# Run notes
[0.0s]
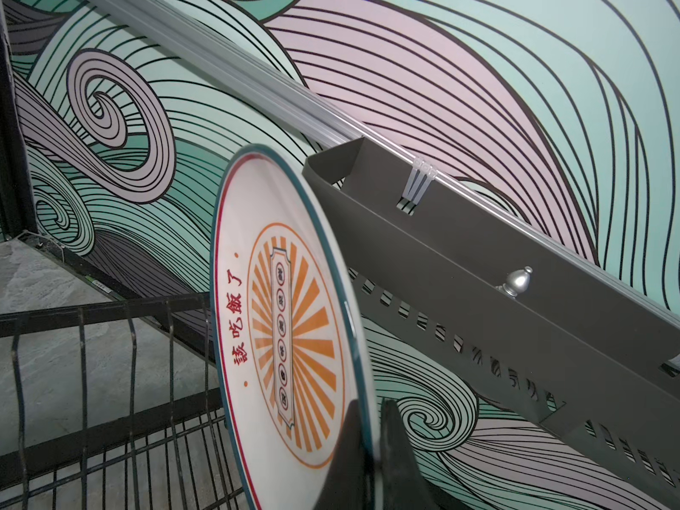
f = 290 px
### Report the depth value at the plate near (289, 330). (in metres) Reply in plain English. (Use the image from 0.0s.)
The plate near (289, 330) sits about 0.166 m away.

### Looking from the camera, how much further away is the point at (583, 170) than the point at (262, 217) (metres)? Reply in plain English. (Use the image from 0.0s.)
About 0.055 m further away.

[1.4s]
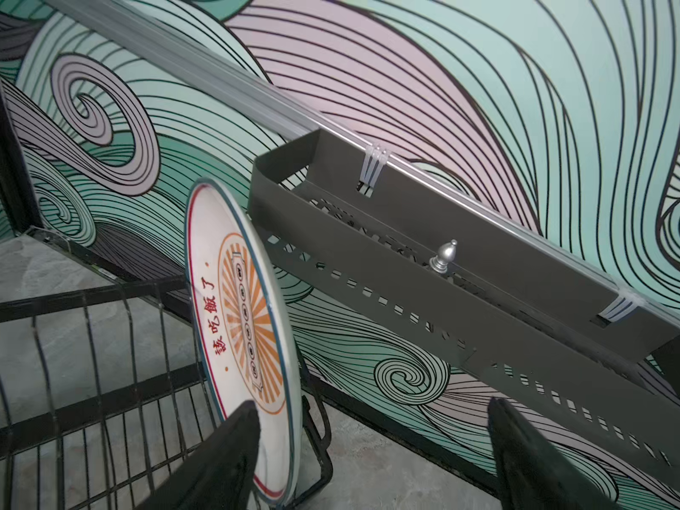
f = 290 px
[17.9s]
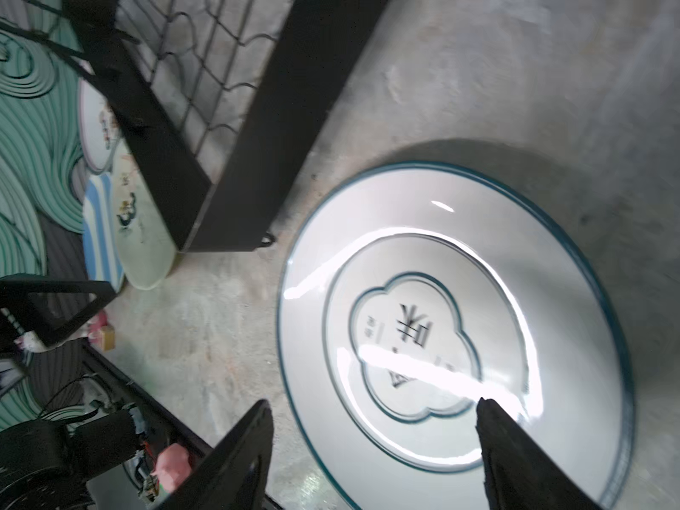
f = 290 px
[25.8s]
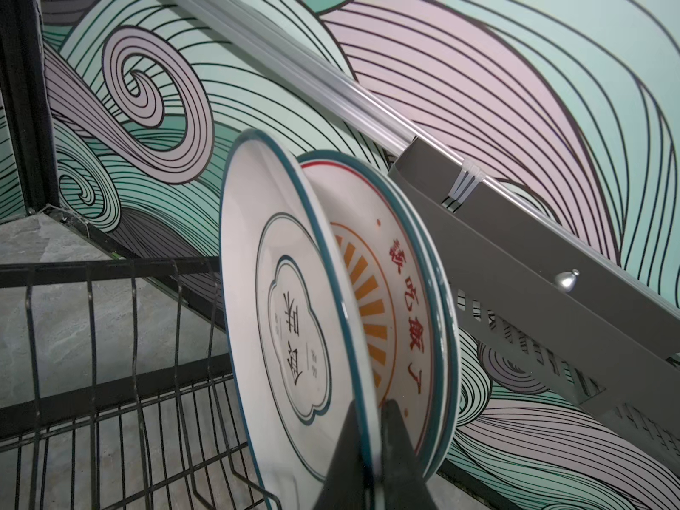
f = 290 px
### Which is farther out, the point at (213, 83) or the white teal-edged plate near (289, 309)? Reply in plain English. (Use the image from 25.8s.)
Probably the point at (213, 83).

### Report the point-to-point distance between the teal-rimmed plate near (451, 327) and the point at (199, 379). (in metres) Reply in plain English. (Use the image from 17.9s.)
Roughly 0.306 m in a straight line.

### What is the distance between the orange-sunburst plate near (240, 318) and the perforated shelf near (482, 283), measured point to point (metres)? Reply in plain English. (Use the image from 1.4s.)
Somewhere around 0.235 m.

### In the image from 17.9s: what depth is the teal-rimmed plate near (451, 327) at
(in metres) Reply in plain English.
Depth: 0.158 m.

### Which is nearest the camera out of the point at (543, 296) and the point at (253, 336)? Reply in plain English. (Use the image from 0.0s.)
The point at (253, 336) is closest.

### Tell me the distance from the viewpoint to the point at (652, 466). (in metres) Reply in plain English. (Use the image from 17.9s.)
It's 0.106 m away.

